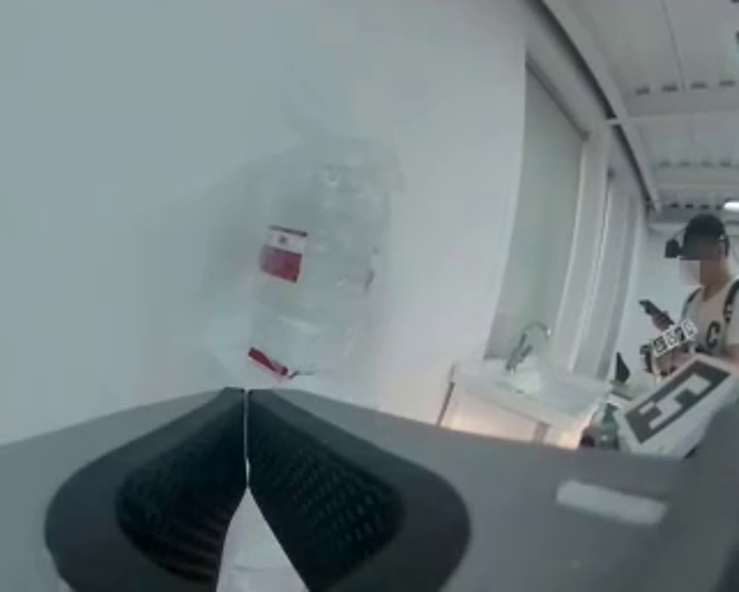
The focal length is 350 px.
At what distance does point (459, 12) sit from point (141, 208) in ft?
4.64

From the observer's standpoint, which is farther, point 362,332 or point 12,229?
point 362,332

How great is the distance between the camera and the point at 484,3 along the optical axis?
50.95 inches

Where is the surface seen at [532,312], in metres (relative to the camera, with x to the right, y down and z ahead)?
(1.065, 0.125, 2.371)

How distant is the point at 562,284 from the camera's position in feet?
9.04

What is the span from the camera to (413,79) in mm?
1047

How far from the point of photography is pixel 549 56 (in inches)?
75.22

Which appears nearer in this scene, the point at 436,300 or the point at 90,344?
the point at 90,344

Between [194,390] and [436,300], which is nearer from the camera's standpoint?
[194,390]

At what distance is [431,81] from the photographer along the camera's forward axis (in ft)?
3.64

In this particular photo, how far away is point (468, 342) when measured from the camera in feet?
5.13

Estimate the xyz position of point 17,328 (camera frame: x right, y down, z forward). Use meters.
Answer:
(-0.698, 0.110, 0.484)

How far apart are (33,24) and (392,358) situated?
4.483ft

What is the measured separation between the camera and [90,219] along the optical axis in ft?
1.76

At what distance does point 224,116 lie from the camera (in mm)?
672

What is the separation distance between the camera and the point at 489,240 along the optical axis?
1521 mm

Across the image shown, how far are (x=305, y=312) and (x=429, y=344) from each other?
77.6 cm

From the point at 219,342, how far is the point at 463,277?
38.42 inches

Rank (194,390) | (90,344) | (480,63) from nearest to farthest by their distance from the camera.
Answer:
1. (90,344)
2. (194,390)
3. (480,63)

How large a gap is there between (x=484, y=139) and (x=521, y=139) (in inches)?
14.61

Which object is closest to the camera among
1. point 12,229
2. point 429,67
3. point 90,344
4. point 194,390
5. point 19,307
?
point 12,229

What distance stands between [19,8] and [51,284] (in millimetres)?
614

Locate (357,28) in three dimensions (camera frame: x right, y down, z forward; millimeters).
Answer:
(18, -775, 863)
